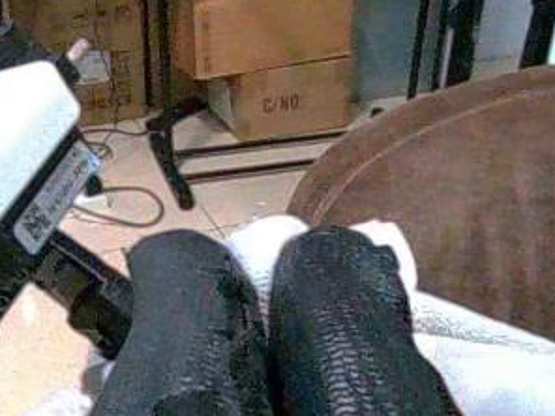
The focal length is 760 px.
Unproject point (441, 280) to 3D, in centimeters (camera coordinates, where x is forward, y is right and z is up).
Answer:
(64.8, 13.3, -6.0)

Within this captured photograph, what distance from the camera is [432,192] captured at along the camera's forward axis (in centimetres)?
64.0

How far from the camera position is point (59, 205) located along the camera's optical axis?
16.1 centimetres

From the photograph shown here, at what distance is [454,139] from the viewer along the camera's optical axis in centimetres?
64.1

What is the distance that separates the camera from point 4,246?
14.4 cm

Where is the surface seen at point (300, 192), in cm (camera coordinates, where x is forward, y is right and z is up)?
(70.1, 2.0, 1.4)

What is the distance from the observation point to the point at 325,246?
8.7 centimetres

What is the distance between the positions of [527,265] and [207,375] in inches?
23.39

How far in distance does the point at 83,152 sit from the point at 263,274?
0.083 metres

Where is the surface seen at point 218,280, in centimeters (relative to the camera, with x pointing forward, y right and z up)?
(8.5, -0.7, -0.8)

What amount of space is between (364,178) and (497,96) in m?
0.128

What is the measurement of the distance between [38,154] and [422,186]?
20.58 inches

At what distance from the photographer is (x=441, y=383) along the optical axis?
71 mm

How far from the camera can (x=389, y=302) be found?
0.078 meters

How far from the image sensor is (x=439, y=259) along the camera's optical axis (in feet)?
2.117

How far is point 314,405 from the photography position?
0.215 feet
